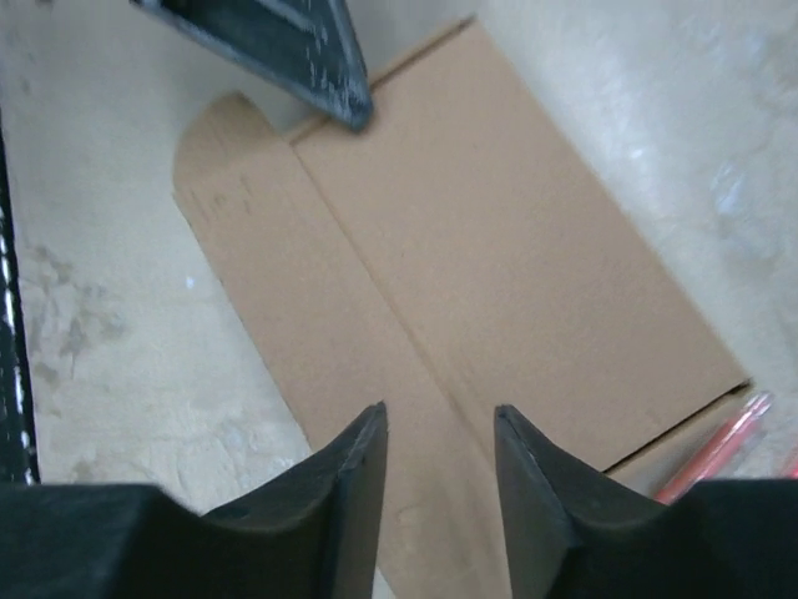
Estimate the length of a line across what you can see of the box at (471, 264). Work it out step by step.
Real size: about 14.1 cm
Opposite edges: (288, 405), (591, 173)
Size in the image = sqrt((591 - 288)^2 + (405 - 173)^2) = 382 px
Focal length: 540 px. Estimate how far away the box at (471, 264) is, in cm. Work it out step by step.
Depth = focal length * real size / size in the image = 540 * 14.1 / 382 = 19.9 cm
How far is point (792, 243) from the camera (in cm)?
23.4
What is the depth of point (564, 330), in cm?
19.3
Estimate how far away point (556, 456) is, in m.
0.103
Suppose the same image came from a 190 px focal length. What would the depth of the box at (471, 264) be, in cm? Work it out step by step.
Depth = focal length * real size / size in the image = 190 * 14.1 / 382 = 7.0 cm
